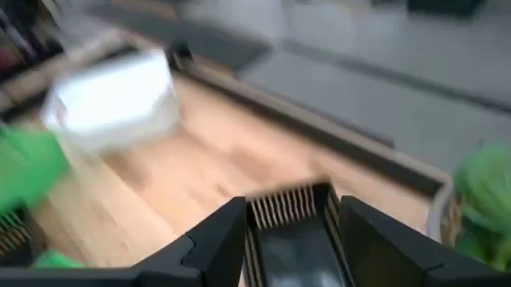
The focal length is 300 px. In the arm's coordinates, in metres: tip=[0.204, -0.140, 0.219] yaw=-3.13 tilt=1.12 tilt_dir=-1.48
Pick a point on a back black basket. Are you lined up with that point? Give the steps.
Back black basket: pixel (290, 234)
Going straight down, the gripper lands: below the image
Gap right in the image ≈ -0.017 m
Gap up in the image ≈ 0.113 m
Image right, in the arm's axes = (cos(yaw), sin(yaw)) = (cos(-3.13), sin(-3.13)) = (-1.000, -0.012)
Image up, in the arm's axes = (-sin(yaw), cos(yaw)) = (0.012, -1.000)
Move = gap right × image right + gap up × image up = -0.017 × (-1.000, -0.012) + 0.113 × (0.012, -1.000) = (0.018, -0.113) m
New position = tip + move = (0.204, -0.140) + (0.018, -0.113) = (0.222, -0.253) m
Length of the move = √(0.018² + (-0.113)²) = 0.114 m
Lined up (within 0.02 m)? 0.114 ≥ 0.02, so no
